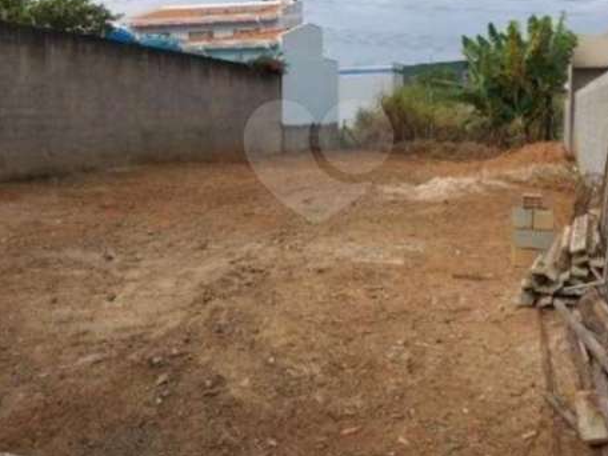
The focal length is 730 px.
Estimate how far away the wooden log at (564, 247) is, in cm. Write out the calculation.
Opposite edges: (566, 224), (563, 269)
Physical span: about 27.4 cm
Apparent span = sqrt((566 - 563)^2 + (269 - 224)^2) = 45 px
Distance = focal length * physical span / apparent span = 730 * 27.4 / 45 = 444.5 cm
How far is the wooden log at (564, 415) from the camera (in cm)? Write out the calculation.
Opposite edges: (543, 393), (580, 434)
Physical span: about 22.3 cm
Apparent span = sqrt((580 - 543)^2 + (434 - 393)^2) = 55 px
Distance = focal length * physical span / apparent span = 730 * 22.3 / 55 = 296.0 cm
